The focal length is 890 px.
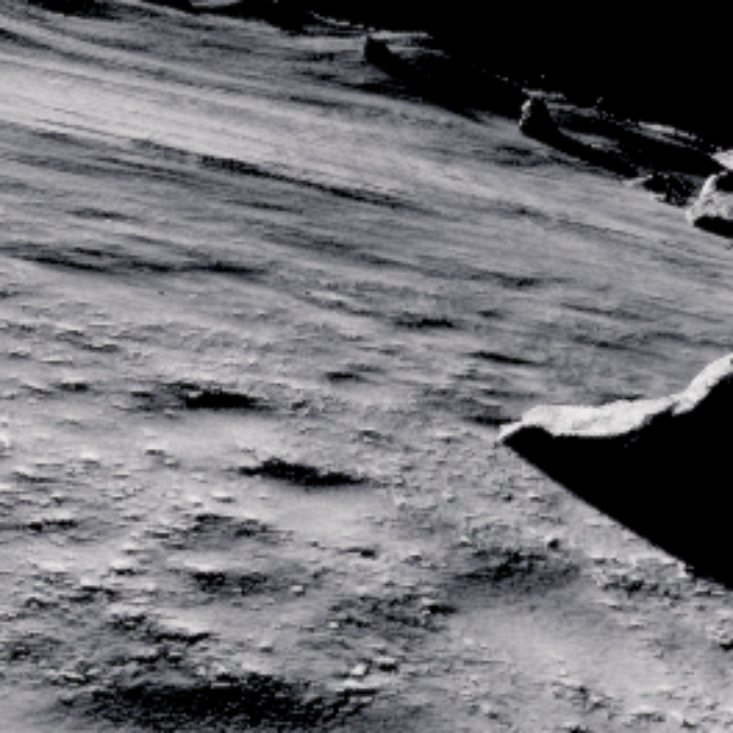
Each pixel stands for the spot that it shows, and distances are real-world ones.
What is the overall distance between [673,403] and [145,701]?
146 inches

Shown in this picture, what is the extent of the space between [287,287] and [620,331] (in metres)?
4.51

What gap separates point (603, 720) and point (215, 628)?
1.41 meters

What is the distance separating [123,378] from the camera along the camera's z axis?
5330 millimetres

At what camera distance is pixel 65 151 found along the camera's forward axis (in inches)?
575

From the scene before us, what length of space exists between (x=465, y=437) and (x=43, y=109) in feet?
55.2

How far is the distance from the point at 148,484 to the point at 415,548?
1.26m

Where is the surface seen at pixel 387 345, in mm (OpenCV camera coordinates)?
(179, -181, 7763)

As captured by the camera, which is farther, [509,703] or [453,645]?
[453,645]

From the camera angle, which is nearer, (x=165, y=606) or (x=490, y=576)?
(x=165, y=606)

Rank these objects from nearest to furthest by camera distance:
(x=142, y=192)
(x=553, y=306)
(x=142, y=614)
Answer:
(x=142, y=614) < (x=553, y=306) < (x=142, y=192)

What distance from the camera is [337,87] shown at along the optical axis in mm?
71301

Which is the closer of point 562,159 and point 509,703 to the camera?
point 509,703

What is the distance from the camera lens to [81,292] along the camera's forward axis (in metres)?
7.00

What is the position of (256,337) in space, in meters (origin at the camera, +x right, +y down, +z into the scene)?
(-0.87, -0.23, 7.01)

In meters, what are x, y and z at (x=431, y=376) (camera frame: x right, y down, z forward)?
(0.52, 0.08, 7.17)

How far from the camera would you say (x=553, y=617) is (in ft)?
12.5

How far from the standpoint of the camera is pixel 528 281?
1313cm

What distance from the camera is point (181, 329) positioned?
22.0ft

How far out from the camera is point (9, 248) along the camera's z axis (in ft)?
25.7

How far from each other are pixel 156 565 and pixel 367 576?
88cm

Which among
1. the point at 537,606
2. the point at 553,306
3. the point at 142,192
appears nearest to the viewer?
the point at 537,606

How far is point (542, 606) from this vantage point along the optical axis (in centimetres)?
387
